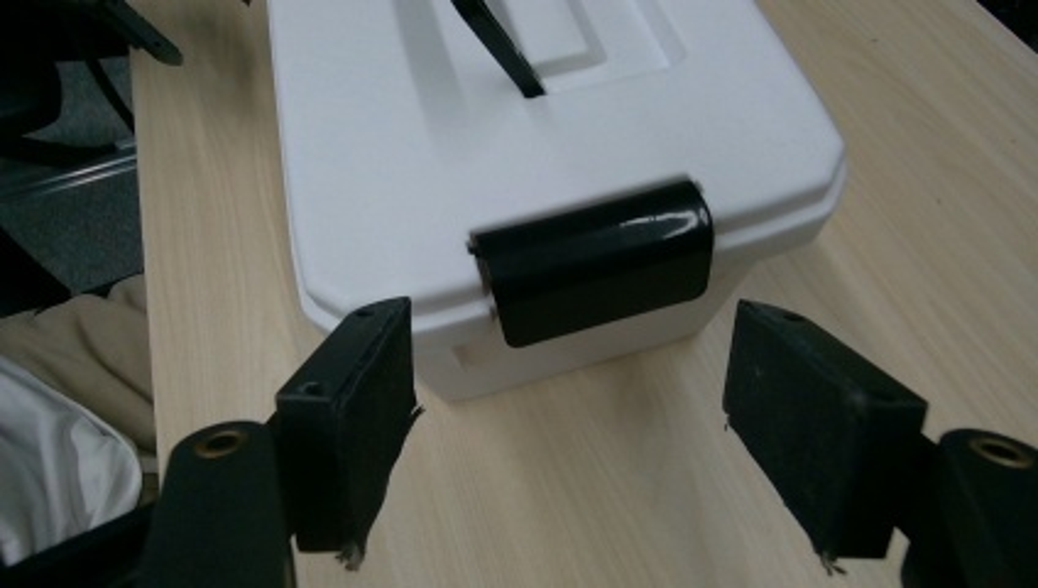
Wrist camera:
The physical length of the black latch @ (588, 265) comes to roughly 7 cm.
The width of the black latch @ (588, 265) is 4 cm.
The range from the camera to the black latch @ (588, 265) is 15 cm.
